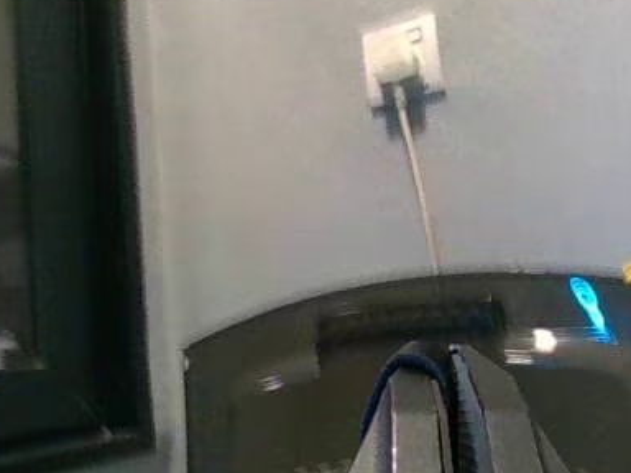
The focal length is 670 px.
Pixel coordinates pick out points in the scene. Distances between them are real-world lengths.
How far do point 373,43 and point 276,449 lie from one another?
0.476 metres

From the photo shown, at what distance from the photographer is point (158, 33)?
3.126 feet

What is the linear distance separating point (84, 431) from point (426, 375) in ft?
2.505

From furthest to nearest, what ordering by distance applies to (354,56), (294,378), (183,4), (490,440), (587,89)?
(183,4) > (354,56) > (587,89) > (294,378) > (490,440)

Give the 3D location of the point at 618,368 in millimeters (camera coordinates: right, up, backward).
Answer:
(209, -91, -438)

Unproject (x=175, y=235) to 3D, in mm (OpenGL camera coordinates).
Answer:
(-181, 0, -889)

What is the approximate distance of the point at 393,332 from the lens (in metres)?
0.533

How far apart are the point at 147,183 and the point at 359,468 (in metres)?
0.865

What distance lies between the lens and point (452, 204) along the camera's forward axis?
715mm

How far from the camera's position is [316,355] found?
1.829 feet

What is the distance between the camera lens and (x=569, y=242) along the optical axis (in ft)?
2.157

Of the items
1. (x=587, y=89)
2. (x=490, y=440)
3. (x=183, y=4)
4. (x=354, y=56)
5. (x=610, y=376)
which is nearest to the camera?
(x=490, y=440)

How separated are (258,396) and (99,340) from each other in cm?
32.2

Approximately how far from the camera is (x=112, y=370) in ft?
2.668

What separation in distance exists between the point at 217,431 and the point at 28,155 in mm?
435

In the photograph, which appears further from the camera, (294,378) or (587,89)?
(587,89)

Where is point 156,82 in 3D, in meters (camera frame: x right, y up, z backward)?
(-0.213, 0.207, -0.942)

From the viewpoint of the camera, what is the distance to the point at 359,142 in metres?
0.778

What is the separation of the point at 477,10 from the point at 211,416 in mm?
510

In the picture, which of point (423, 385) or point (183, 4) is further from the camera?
point (183, 4)

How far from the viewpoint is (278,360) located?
573mm

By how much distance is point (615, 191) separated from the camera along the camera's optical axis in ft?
2.117

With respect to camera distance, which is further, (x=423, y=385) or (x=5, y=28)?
(x=5, y=28)
